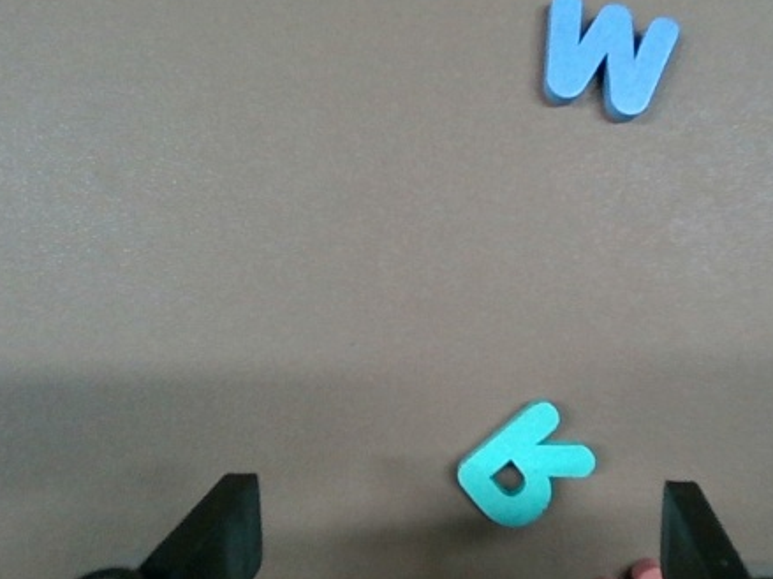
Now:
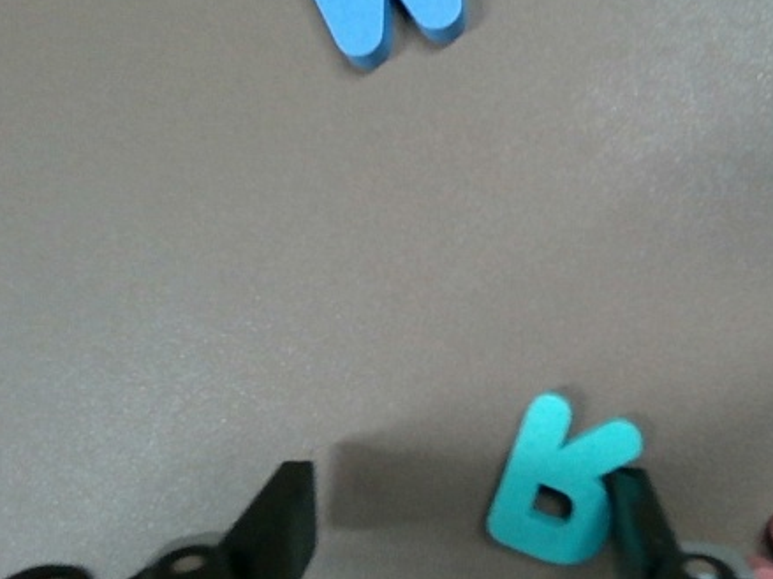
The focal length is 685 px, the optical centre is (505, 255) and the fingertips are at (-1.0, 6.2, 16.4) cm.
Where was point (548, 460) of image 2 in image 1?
[525, 447]
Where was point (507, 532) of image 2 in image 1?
[470, 483]
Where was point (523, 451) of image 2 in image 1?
[514, 433]
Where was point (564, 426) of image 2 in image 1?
[549, 430]
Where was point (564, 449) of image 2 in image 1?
[540, 445]
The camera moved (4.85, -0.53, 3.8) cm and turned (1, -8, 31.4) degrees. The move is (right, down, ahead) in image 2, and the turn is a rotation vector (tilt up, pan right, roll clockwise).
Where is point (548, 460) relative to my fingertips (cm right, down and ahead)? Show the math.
In image 1: (525, 447)
Lens distortion: small
Without the rotation = (525, 447) rotated by (-1, 8, -31.4) degrees = (721, 398)
Disparity in x = 721 - 548 = 173 px
Pixels from centre = 721 - 505 = 216 px
Depth = (focal length · move right - pixels from centre · move ahead) / disparity = (685 · 4.85 - 216 · 3.8) / 173 = (3322.25 - 820.8) / 173 = 2501.45 / 173 = 14.5 cm
Right of the camera = (x - centre x) · depth / focal length = (548 - 505) · 14.5 / 685 = 0.9 cm
Down from the camera = (y - centre y) · depth / focal length = (460 - 255) · 14.5 / 685 = 4.3 cm
Offset = (right, down, depth) - fingertips = (0.9, 4.3, 14.5) - (-1.0, 6.2, 16.4) = (1.9, -1.9, -1.9) cm
Between the fingers? no
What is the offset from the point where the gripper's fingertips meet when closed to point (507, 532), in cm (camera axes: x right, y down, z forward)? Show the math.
In image 1: (470, 483)
Lens distortion: small
Without the rotation = (470, 483) rotated by (-1, 8, -31.4) degrees = (691, 458)
Disparity in x = 691 - 507 = 184 px
Pixels from centre = 691 - 505 = 186 px
Depth = (focal length · move right - pixels from centre · move ahead) / disparity = (685 · 4.85 - 186 · 3.8) / 184 = (3322.25 - 706.8) / 184 = 2615.45 / 184 = 14.2 cm
Right of the camera = (x - centre x) · depth / focal length = (507 - 505) · 14.2 / 685 = 0.0 cm
Down from the camera = (y - centre y) · depth / focal length = (532 - 255) · 14.2 / 685 = 5.7 cm
Offset = (right, down, depth) - fingertips = (0.0, 5.7, 14.2) - (-1.0, 6.2, 16.4) = (1.0, -0.5, -2.2) cm
Between the fingers? yes
